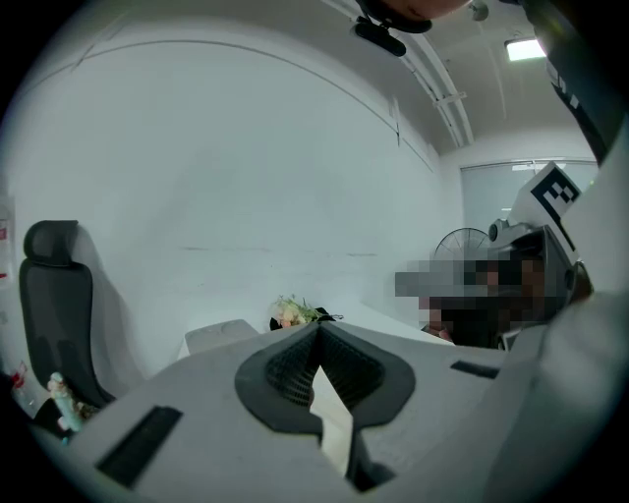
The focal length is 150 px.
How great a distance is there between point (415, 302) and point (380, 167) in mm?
1365

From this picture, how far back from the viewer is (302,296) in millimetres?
678

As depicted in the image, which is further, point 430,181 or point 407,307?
point 430,181

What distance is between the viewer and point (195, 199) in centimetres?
43.4

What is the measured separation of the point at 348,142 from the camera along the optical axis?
76.9cm

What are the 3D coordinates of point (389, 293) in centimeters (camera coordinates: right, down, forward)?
(57.6, 34.5, 106.1)

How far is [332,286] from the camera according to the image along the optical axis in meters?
0.768

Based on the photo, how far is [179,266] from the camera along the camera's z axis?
42.0 cm

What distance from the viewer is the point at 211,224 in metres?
0.473

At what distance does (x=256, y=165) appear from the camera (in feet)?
1.753

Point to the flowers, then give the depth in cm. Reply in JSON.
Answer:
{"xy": [295, 312], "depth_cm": 54.9}

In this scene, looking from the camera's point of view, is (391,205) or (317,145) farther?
(391,205)

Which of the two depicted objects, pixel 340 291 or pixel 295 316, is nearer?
pixel 295 316

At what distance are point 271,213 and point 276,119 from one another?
1.517ft

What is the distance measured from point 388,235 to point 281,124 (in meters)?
0.949

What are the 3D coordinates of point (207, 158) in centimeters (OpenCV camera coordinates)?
(-40.8, -34.3, 43.7)

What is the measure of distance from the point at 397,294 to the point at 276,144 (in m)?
1.331

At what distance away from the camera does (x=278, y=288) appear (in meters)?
0.619
